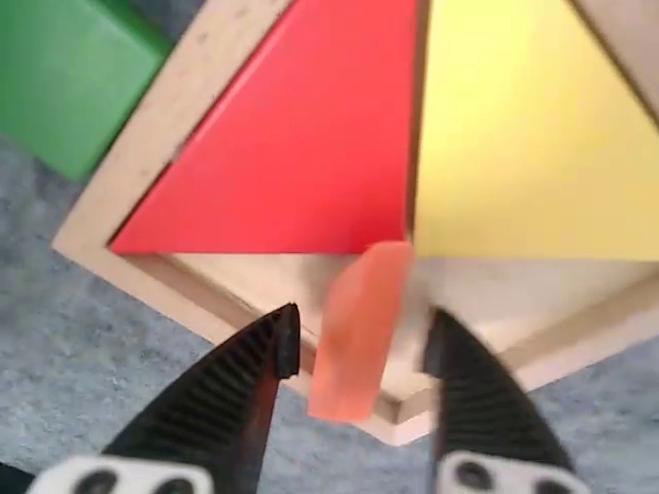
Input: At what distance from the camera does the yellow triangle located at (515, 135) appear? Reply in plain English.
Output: From the lens, the yellow triangle located at (515, 135) is about 8.6 centimeters away.
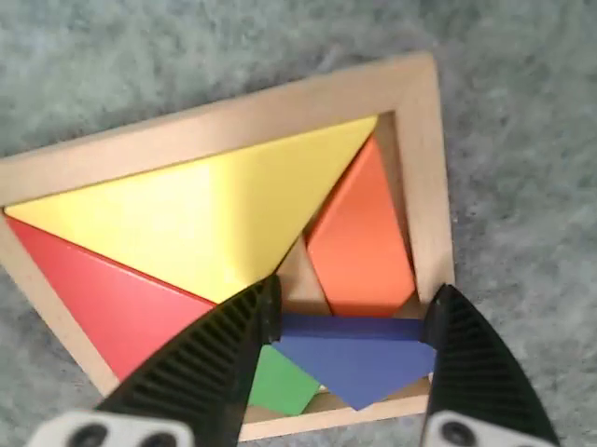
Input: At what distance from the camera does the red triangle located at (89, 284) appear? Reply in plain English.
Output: From the lens, the red triangle located at (89, 284) is about 12.0 centimeters away.
